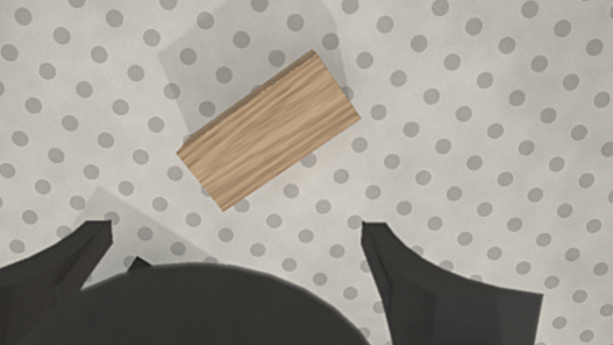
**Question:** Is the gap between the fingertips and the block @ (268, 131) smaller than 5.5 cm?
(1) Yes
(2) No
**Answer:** 2

